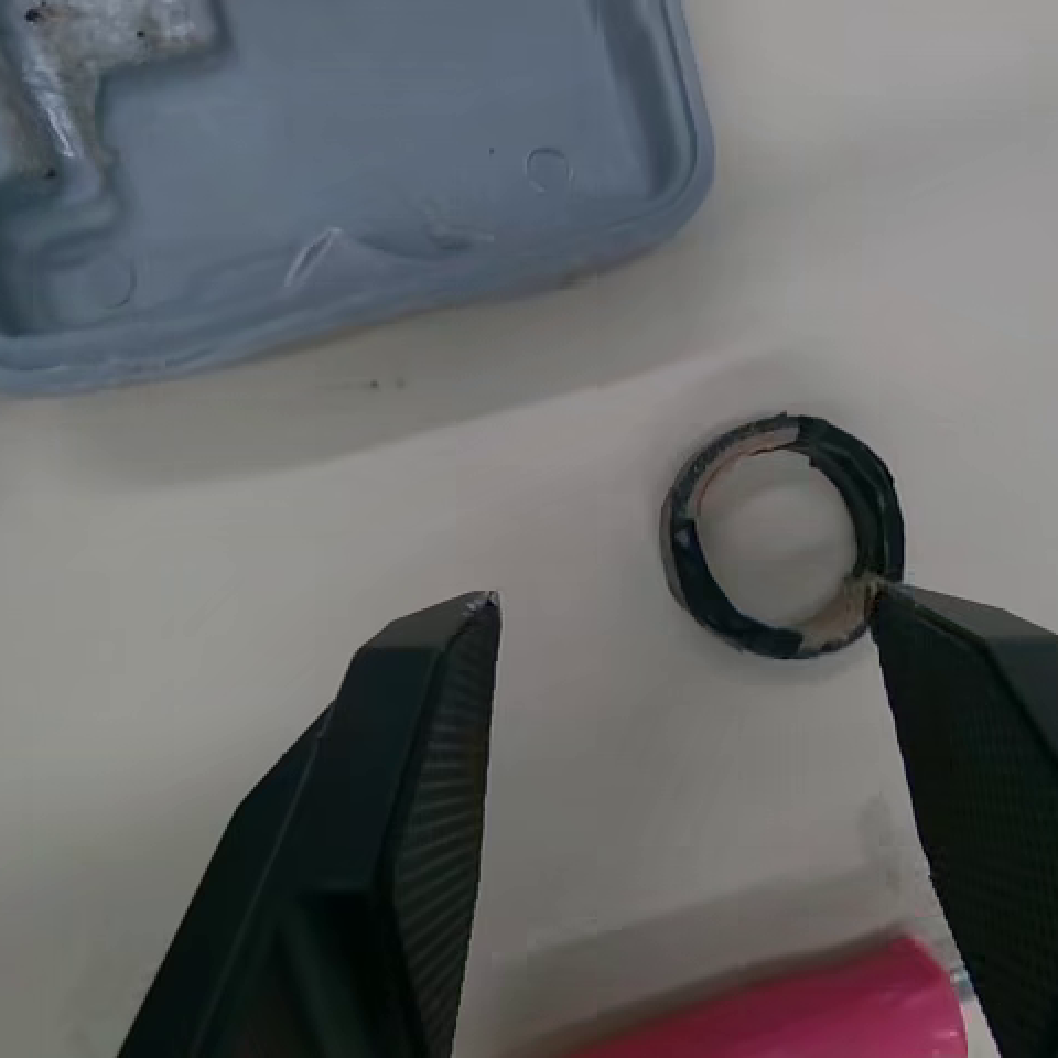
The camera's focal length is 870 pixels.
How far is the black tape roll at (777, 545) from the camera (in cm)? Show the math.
Physical span ≈ 4.0 cm
Opposite edges: (719, 633), (849, 437)
Span in the image = √((849 − 719)² + (633 − 437)²) = 235 px
Depth = focal length × physical span / span in the image = 870 × 4.0 / 235 = 14.8 cm
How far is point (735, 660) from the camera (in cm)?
14.5
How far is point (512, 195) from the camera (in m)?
0.139
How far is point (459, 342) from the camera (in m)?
0.144
